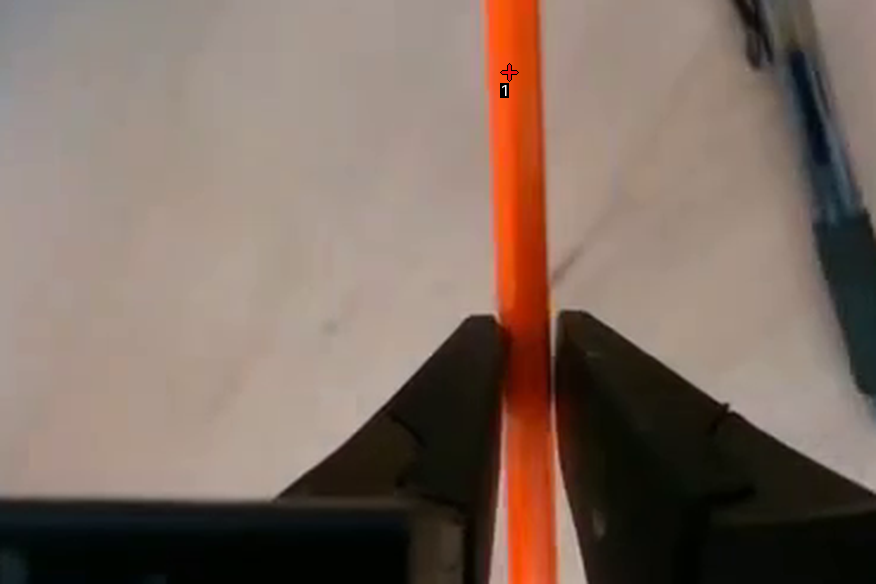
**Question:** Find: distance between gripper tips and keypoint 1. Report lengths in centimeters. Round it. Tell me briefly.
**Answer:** 4 cm away.

